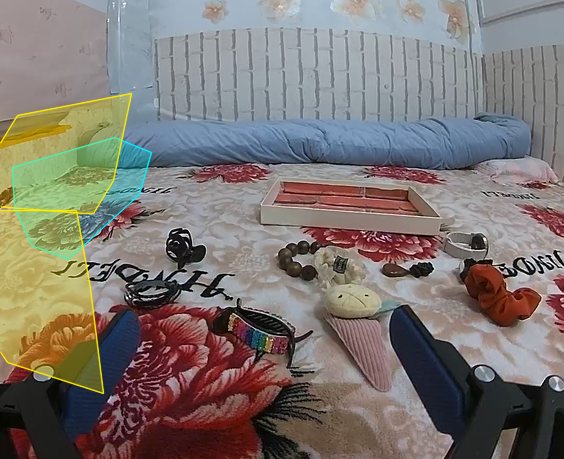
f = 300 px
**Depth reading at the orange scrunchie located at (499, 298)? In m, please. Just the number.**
0.262

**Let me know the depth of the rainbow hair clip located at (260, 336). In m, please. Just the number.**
0.253

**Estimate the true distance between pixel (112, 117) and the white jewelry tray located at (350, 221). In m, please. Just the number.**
1.391

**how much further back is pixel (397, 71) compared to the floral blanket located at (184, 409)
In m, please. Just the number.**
1.175

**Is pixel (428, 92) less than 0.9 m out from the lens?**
No.

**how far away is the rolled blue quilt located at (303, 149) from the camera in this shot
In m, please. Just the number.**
1.076

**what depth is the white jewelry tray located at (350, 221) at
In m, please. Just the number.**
0.517

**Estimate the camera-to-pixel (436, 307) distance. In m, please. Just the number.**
0.304

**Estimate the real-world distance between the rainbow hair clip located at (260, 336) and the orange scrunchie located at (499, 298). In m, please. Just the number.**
0.255

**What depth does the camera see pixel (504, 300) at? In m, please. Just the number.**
0.256

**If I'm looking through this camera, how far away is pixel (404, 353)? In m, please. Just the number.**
0.099

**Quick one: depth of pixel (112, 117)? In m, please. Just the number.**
1.322

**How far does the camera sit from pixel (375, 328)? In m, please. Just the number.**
0.250

